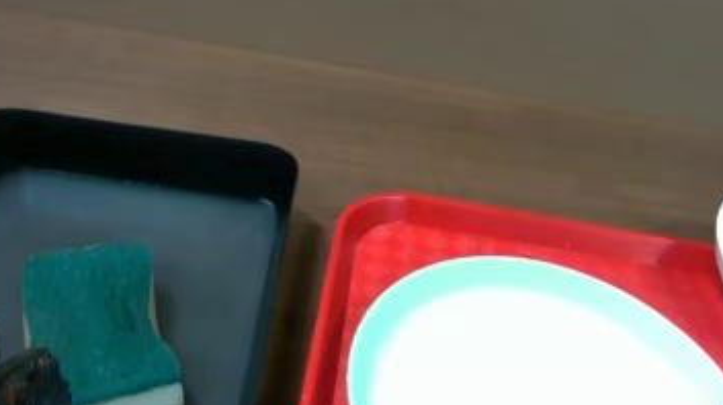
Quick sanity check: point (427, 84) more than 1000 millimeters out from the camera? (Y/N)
N.

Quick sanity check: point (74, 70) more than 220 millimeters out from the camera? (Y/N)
Y.

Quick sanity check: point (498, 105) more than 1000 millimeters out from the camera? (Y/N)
N.

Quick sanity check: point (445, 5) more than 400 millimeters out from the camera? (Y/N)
Y.

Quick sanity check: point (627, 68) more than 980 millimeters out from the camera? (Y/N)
N.

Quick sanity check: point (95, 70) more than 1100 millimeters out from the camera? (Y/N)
N.

